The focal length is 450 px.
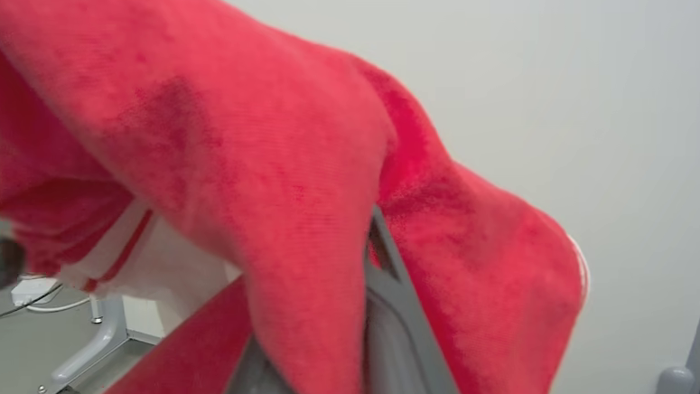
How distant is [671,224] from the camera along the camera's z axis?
0.543 m

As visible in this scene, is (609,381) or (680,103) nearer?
(680,103)

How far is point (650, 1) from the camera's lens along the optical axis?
1.579 feet

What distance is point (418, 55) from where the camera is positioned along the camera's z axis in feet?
1.888

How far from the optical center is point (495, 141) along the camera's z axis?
22.74 inches

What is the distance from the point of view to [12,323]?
103.0 centimetres

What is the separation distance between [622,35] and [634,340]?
40.1 centimetres

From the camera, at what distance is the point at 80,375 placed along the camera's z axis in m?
0.799

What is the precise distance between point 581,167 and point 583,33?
0.528ft

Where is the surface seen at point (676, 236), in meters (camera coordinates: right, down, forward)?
(0.406, 0.049, 0.544)

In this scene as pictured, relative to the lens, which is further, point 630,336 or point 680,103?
point 630,336

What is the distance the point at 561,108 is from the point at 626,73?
3.11 inches

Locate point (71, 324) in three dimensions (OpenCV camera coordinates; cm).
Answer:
(-66.4, 30.5, 103.7)

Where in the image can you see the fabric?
(240, 166)

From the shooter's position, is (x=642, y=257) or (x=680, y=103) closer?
(x=680, y=103)

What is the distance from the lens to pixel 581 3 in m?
0.502

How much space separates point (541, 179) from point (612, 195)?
0.087 m

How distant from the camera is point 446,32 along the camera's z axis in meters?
0.557
